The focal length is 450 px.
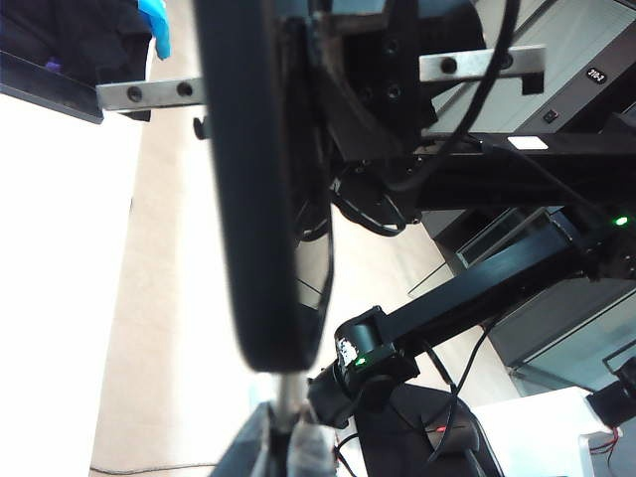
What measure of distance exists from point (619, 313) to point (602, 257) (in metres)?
3.033

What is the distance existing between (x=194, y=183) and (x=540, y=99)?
2610mm

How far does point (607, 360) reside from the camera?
124.93 inches

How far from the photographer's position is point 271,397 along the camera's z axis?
10.1 centimetres

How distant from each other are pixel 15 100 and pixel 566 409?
3.134ft

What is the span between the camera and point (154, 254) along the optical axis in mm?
1657

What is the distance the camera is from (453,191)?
30.8 cm

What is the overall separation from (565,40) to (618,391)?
10.967 feet

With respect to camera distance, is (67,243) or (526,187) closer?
(526,187)

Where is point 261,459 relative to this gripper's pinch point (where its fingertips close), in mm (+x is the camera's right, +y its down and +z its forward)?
(-2, 1, -15)

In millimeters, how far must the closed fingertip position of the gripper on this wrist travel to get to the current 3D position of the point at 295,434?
11

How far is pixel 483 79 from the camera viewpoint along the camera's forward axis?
6.70 inches

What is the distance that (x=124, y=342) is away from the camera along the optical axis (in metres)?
1.339

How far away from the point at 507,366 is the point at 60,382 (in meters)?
2.998

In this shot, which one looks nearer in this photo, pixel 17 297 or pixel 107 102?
pixel 107 102

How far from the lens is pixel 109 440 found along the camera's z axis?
113.9 cm

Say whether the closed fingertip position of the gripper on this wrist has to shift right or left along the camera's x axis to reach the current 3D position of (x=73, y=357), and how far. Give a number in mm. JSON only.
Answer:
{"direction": "left", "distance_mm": 207}

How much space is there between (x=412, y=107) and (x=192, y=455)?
1.349 meters

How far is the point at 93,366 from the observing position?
0.394 m

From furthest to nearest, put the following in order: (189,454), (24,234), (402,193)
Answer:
1. (189,454)
2. (24,234)
3. (402,193)

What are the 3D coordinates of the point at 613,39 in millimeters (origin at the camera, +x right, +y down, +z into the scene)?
(1963, -1370, 3083)

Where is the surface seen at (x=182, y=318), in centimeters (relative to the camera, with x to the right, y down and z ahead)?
(-49.4, 27.1, 155.2)

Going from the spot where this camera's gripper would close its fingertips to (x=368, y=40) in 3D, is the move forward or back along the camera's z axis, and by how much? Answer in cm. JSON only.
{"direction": "forward", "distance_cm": 6.1}

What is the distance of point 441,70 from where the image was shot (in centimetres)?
17.0

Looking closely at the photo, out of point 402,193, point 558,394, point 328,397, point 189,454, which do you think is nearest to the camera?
point 402,193

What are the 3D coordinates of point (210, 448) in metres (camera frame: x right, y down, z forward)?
(-0.338, 0.608, 1.319)

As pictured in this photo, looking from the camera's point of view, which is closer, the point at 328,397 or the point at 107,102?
the point at 107,102
